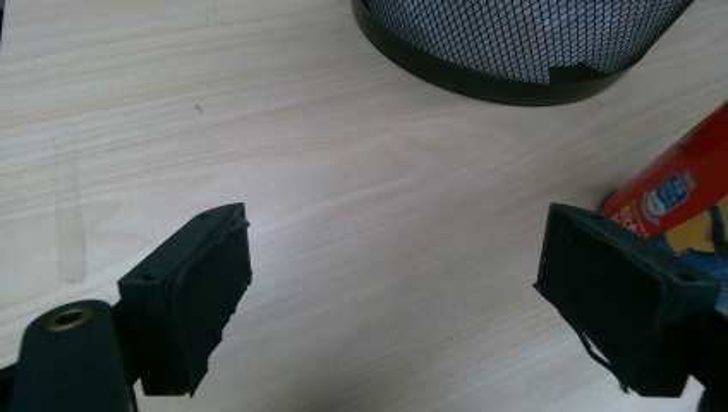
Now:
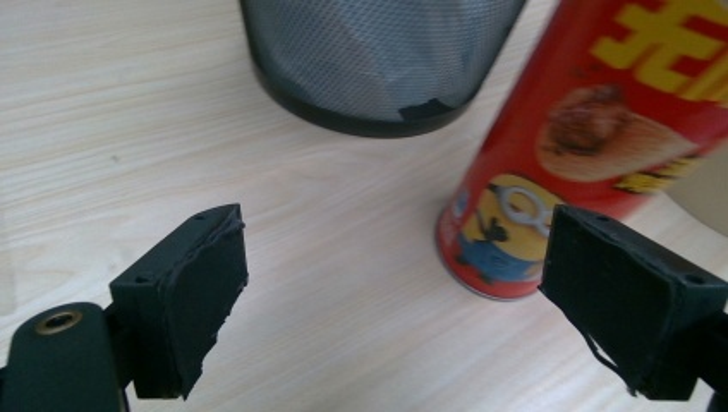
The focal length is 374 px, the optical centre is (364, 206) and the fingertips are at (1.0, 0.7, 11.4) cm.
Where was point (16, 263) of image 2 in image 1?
[87, 222]
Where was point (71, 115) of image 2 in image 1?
[152, 57]
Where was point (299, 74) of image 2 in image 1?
[424, 19]
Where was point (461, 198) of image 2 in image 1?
[665, 191]
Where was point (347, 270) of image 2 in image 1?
[479, 269]
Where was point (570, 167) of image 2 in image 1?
out of view
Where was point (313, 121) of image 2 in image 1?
[429, 79]
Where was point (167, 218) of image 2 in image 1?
[256, 183]
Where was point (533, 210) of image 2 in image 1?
out of view
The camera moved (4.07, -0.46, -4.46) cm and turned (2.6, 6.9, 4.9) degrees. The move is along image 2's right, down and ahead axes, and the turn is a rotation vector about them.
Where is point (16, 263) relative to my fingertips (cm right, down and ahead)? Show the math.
Match in image 1: (87, 222)
Lens distortion: small
Corrected for the turn = (87, 222) rotated by (-2.6, -6.9, -4.9) degrees = (12, 270)
Parallax in y = 270 - 263 = 7 px, too small to triangulate
Estimated depth ~ 18.2 cm
Right of the camera ~ -17.1 cm
Down from the camera ~ 2.8 cm
From the fingertips = (right, down, depth) - fingertips = (-17.1, 2.8, 18.2) - (1.0, 0.7, 11.4) = (-18.1, 2.1, 6.8) cm
Is that point where the fingertips would close? no
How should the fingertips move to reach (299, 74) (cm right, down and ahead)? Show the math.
Match in image 1: (424, 19)
Lens distortion: small
Corrected for the turn = (424, 19) rotated by (-2.6, -6.9, -4.9) degrees = (363, 39)
Parallax in x = 363 - 299 = 64 px
Pixels from centre = 363 - 364 = -1 px
Depth = (focal length * move right - pixels from centre * move ahead) / parallax = (374 * 4.07 - (-1) * (-4.46)) / 64 = (1522.18 - 4.46) / 64 = 1517.72 / 64 = 23.7 cm
Right of the camera = (x - centre x) * depth / focal length = (299 - 364) * 23.7 / 374 = -4.1 cm
Down from the camera = (y - centre y) * depth / focal length = (74 - 206) * 23.7 / 374 = -8.4 cm
From the fingertips = (right, down, depth) - fingertips = (-4.1, -8.4, 23.7) - (1.0, 0.7, 11.4) = (-5.1, -9.1, 12.3) cm
Is that point where the fingertips would close? no
